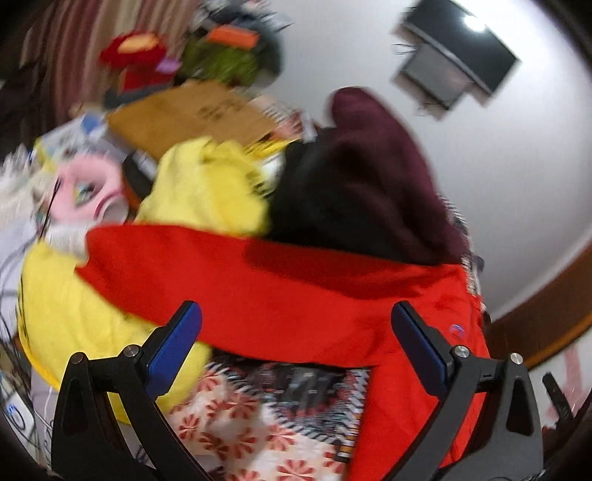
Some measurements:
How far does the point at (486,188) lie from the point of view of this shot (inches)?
45.5 inches
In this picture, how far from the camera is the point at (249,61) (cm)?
109.3 centimeters
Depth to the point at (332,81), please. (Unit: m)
1.225 meters
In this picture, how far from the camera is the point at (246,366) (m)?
0.202 meters
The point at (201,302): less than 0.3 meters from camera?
Yes
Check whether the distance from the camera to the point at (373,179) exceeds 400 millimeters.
No
